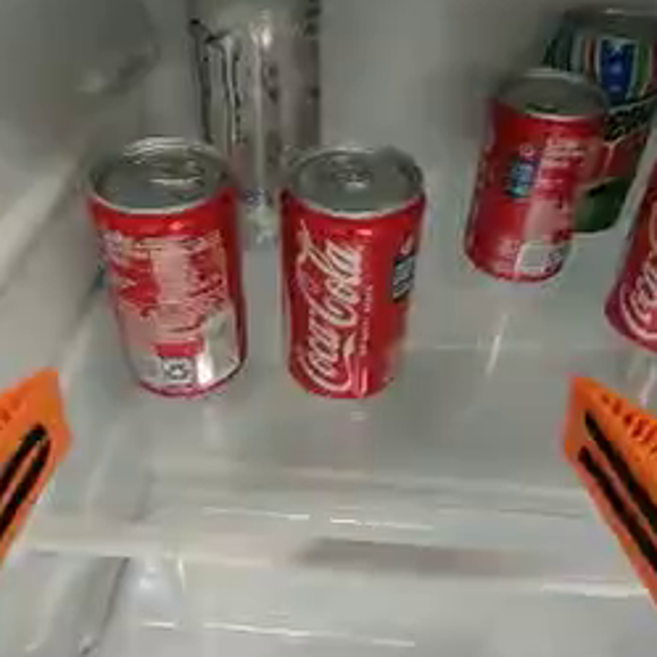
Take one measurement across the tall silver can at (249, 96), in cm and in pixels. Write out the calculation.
Actual size ≈ 5.8 cm
Endpoints: (199, 96), (317, 96)
Size in the image = 317 − 199 = 118 px
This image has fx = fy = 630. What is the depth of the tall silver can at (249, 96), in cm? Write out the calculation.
Depth = focal length × actual size ÷ size in the image = 630 × 5.8 ÷ 118 = 31.0 cm
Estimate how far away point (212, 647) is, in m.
0.38
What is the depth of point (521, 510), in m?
0.25
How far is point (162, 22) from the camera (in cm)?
37.7
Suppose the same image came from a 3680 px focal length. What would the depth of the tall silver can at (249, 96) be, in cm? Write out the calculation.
Depth = focal length × actual size ÷ size in the image = 3680 × 5.8 ÷ 118 = 180.9 cm
